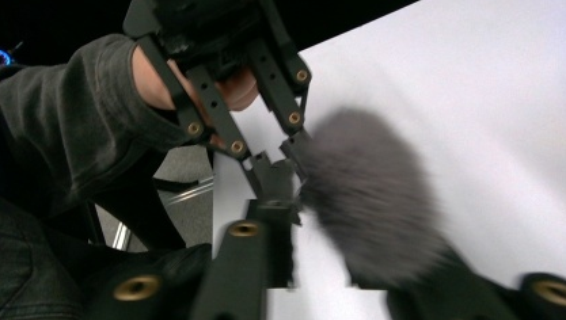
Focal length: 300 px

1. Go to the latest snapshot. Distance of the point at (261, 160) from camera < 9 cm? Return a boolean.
False
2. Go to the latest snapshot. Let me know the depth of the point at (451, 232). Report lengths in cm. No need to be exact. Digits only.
20
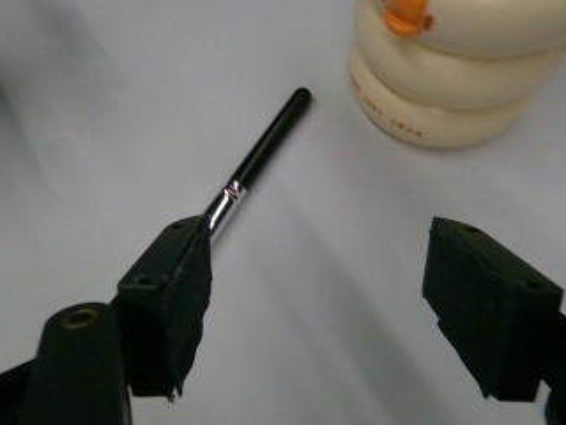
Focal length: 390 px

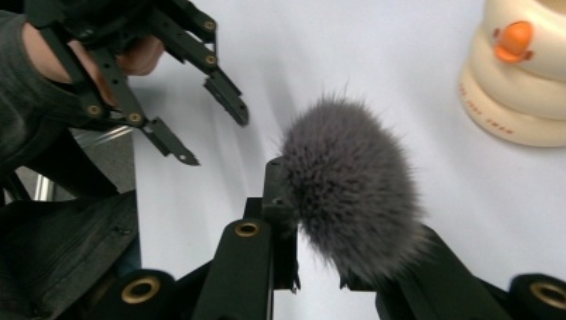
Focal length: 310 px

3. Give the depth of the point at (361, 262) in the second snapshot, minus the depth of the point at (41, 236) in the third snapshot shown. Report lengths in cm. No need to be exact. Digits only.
-17
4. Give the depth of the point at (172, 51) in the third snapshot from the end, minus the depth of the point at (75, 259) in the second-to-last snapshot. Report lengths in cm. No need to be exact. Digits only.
-6
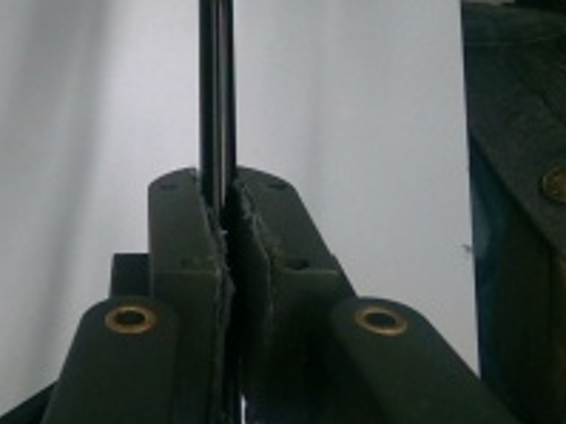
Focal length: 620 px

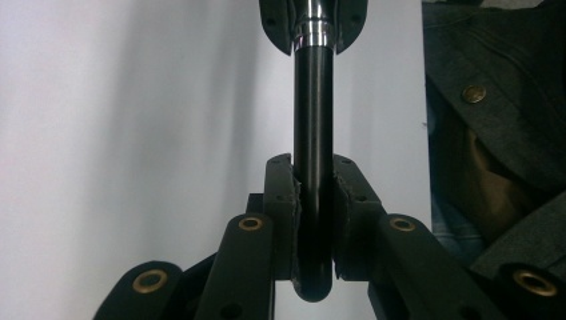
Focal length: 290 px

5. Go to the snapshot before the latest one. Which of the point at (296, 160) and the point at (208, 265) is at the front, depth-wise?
point at (208, 265)
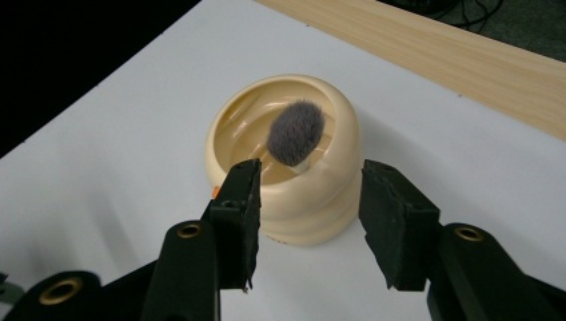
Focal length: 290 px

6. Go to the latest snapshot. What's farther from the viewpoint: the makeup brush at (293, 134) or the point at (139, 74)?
point at (139, 74)
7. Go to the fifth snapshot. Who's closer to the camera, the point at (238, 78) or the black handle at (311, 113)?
black handle at (311, 113)
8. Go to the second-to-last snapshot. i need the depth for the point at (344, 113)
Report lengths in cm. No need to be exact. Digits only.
18
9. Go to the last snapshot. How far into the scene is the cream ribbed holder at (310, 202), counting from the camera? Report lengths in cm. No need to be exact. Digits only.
16
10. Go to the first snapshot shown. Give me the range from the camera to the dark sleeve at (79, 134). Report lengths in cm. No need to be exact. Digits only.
28
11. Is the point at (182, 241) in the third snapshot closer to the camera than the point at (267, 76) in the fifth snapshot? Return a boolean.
False
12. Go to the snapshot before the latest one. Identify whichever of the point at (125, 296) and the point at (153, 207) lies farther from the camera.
point at (153, 207)
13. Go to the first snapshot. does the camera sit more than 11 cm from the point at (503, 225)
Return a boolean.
True
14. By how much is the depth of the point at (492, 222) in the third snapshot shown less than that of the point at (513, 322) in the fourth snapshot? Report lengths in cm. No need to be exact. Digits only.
8
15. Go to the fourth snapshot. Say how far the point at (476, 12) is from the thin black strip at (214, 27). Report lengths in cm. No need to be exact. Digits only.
32
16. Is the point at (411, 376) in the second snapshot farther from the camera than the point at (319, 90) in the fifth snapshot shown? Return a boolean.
True
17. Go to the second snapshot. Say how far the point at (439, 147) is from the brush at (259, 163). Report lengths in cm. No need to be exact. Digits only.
10
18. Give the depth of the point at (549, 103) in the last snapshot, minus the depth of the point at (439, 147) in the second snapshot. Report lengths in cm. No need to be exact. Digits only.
5
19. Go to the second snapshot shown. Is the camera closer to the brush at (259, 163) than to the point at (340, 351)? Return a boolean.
False
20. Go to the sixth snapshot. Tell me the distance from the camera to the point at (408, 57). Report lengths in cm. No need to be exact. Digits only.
33
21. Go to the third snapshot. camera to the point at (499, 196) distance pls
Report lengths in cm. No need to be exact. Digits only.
21
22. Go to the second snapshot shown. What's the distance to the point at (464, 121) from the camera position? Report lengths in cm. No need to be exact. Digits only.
19
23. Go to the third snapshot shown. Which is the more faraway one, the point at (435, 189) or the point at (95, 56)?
point at (435, 189)
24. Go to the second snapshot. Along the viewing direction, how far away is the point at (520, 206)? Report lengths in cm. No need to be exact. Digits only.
20
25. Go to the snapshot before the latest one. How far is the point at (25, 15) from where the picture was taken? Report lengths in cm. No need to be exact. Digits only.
18
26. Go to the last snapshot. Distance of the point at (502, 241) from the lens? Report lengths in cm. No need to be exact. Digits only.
20
